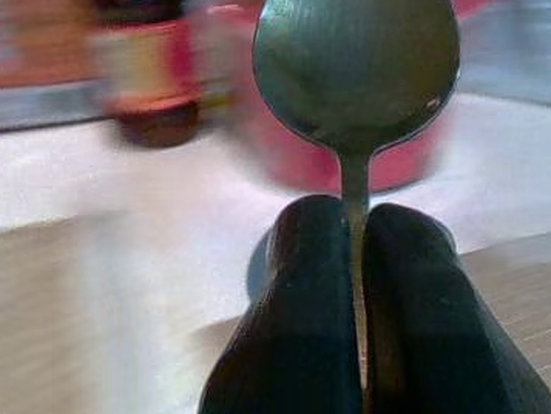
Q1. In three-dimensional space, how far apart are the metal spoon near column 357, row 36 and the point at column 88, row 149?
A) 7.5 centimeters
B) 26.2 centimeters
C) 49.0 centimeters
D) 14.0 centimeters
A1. B) 26.2 centimeters

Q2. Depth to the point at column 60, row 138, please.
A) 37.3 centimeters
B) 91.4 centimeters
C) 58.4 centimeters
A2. A) 37.3 centimeters

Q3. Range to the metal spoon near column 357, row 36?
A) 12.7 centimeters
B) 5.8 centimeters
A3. A) 12.7 centimeters

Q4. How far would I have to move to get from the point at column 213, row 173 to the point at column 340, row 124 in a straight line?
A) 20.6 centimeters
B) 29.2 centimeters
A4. A) 20.6 centimeters

